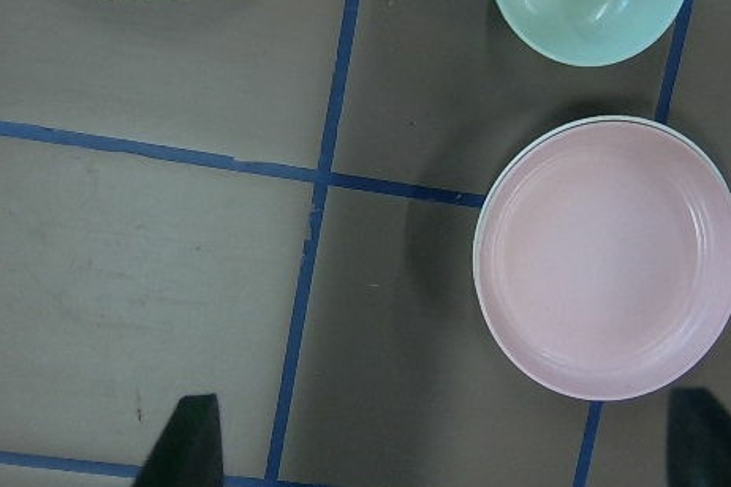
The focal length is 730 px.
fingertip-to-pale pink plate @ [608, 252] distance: 43 centimeters.
